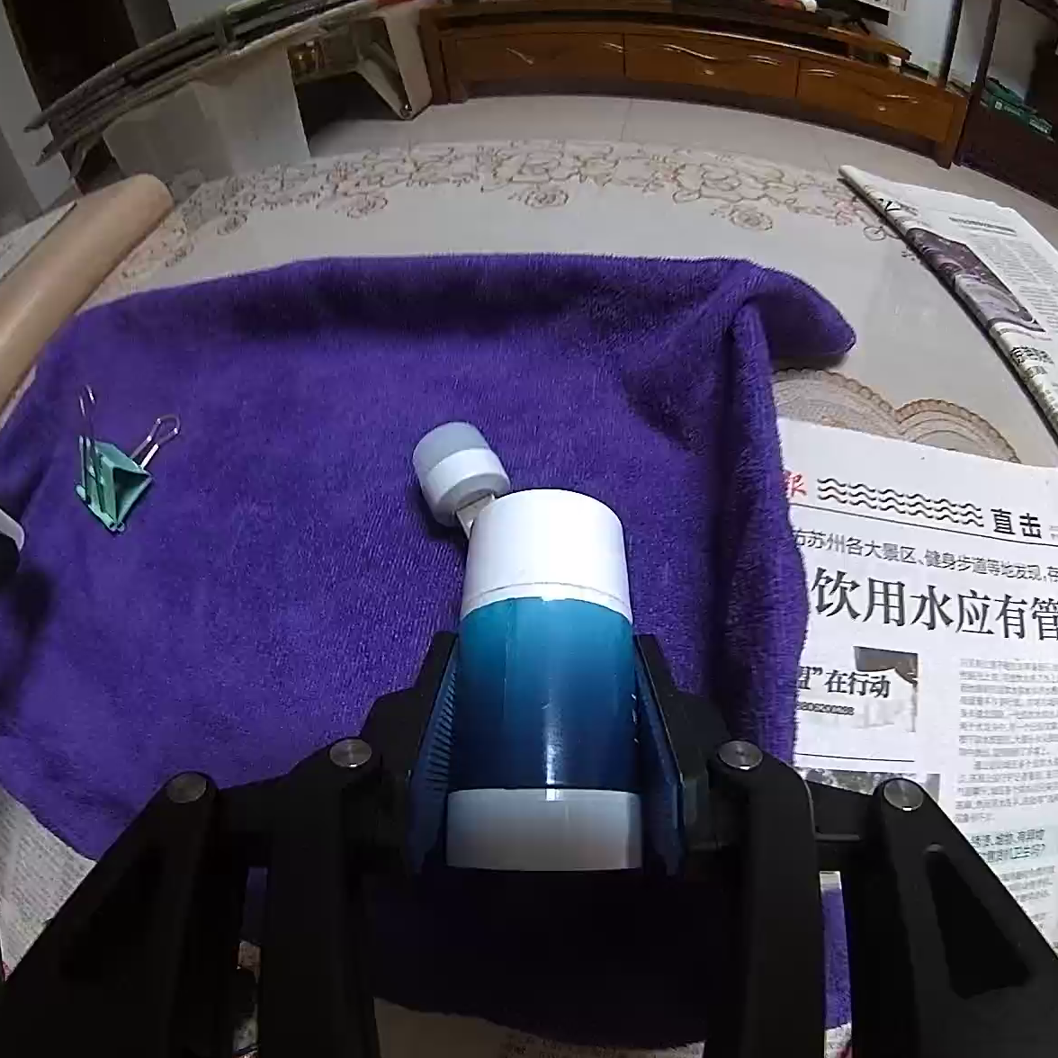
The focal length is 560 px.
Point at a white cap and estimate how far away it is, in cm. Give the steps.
Pixel: (542, 542)
Edge pixels: (468, 552), (625, 556)
Size in pixels = √((625 − 468)² + (556 − 552)²) = 157 px
Physical size ≈ 3.1 cm
Distance from the camera = focal length × physical size ÷ size in pixels = 560 × 3.1 ÷ 157 = 11.1 cm
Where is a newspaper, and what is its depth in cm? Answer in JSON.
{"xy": [951, 568], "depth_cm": 14.4}
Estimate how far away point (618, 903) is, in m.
0.102
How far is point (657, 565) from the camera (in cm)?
15.1
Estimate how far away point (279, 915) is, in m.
0.043
